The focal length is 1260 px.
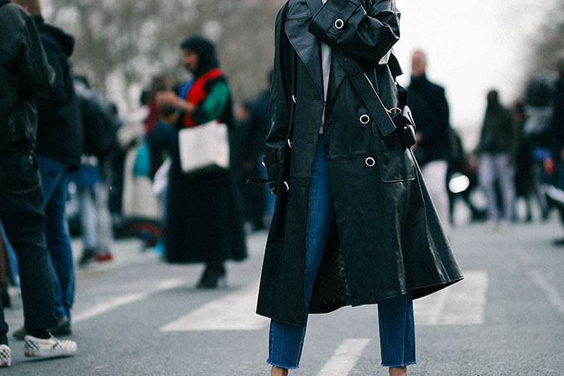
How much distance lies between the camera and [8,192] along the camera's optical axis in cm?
625

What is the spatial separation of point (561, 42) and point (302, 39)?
70411 mm

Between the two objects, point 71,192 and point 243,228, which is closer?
point 243,228

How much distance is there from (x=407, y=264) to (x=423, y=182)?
35 cm

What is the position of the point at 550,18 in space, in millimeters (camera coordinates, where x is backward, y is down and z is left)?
(-60999, -8234, -13020)

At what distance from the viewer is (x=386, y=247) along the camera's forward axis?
471 centimetres

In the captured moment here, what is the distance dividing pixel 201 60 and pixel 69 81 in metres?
2.59

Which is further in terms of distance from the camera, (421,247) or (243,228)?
(243,228)

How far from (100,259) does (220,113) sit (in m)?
4.05

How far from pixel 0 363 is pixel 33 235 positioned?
0.67m

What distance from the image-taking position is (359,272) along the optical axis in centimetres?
471

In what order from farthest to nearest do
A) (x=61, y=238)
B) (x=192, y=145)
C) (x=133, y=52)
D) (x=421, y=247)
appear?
1. (x=133, y=52)
2. (x=192, y=145)
3. (x=61, y=238)
4. (x=421, y=247)

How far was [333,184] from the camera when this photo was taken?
188 inches

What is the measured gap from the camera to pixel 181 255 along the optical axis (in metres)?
10.1

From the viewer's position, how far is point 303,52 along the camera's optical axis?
4847 millimetres

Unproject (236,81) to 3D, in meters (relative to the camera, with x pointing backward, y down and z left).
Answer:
(-65.98, -5.62, 2.41)

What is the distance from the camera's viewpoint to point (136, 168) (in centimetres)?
1577

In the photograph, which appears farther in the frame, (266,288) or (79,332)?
(79,332)

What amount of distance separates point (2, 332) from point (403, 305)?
2327 millimetres

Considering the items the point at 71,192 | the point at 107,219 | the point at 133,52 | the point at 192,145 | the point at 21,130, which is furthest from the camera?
the point at 133,52

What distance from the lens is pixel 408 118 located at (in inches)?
191

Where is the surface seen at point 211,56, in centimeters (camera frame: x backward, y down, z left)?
(-1005, -105, 56)

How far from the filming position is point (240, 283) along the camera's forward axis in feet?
34.2
